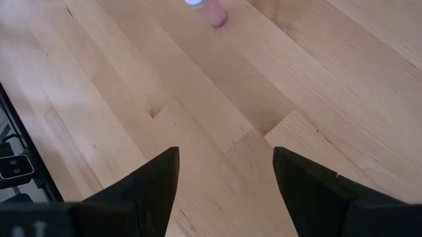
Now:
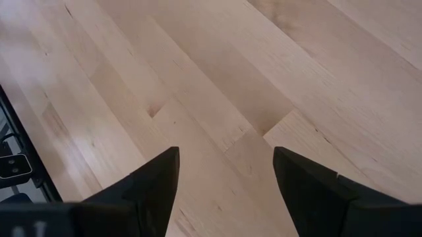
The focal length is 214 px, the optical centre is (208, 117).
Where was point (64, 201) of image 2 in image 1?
[65, 201]
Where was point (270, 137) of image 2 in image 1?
[270, 138]
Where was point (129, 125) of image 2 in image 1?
[130, 125]
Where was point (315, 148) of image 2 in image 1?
[316, 148]
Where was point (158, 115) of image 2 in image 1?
[159, 116]
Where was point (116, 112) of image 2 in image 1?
[117, 113]
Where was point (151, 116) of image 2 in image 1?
[152, 116]
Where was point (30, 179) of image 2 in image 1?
[32, 179]
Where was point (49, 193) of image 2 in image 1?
[50, 194]
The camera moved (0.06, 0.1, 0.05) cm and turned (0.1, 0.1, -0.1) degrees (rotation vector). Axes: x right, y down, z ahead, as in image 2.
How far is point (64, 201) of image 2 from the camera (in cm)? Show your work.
Same point in image 1: (65, 201)
Lens distortion: small
Corrected for the turn = (65, 201) rotated by (-0.1, -0.1, 0.1) degrees = (64, 201)
Shift in x = 64 - 64 = 0 px, too small to triangulate
Estimated depth ≈ 35.8 cm
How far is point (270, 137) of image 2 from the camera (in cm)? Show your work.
Same point in image 1: (270, 138)
Lens distortion: small
Corrected for the turn = (270, 138) rotated by (-0.1, -0.1, 0.1) degrees = (270, 138)
Shift in y = 138 - 137 = 1 px, too small to triangulate
Estimated depth ≈ 23.0 cm
